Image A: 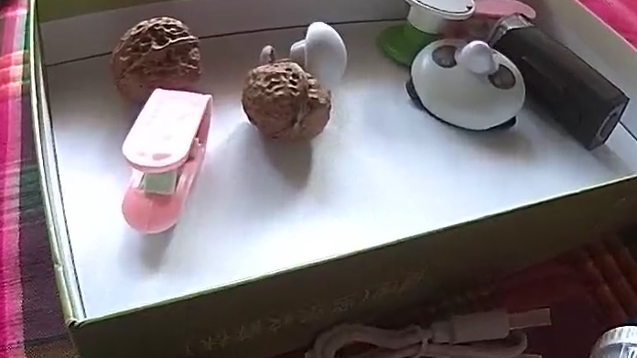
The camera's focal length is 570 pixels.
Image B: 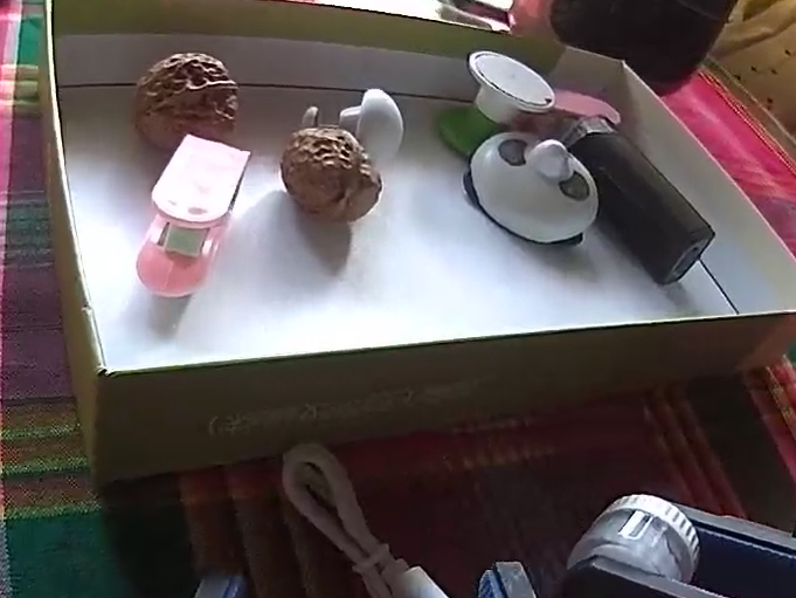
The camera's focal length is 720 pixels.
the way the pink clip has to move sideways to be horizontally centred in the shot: right.
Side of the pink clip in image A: left.
